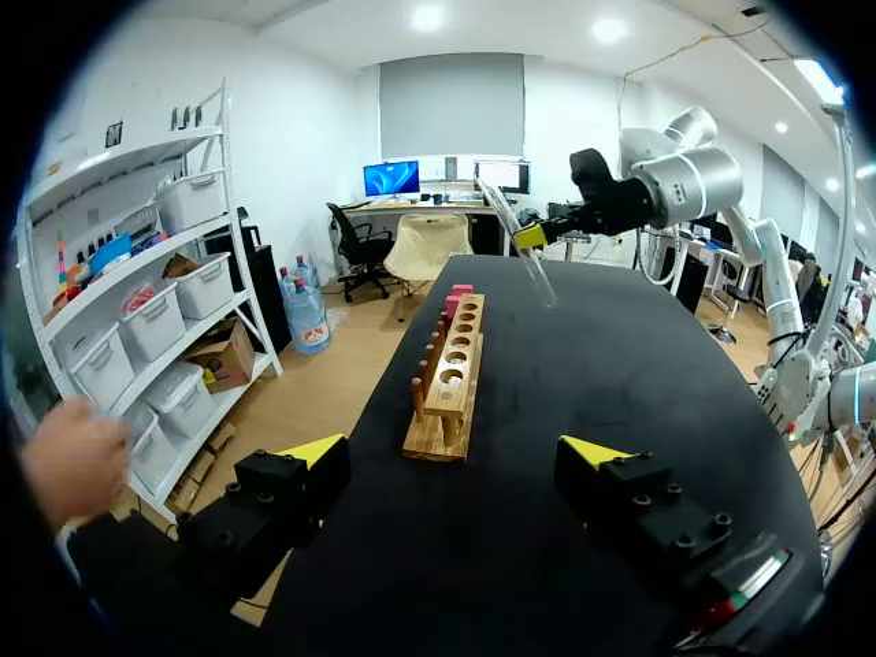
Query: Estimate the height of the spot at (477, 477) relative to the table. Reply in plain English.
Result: It's 0.0 cm up.
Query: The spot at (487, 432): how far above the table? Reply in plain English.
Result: It's 0.0 cm up.
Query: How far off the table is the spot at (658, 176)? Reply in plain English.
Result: It's 30.0 cm up.
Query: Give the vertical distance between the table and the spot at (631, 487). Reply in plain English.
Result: Its height is 19.9 cm.
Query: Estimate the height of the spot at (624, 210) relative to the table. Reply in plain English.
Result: Its height is 24.4 cm.
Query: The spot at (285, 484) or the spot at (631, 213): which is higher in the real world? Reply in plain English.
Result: The spot at (631, 213) is higher.
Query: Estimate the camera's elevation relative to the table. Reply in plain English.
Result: The camera is at 26.4 cm.
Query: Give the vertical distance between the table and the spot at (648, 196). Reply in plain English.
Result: It's 26.9 cm up.
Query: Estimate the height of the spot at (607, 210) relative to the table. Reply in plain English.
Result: Its height is 24.0 cm.
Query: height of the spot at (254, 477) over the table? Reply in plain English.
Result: It's 19.9 cm up.
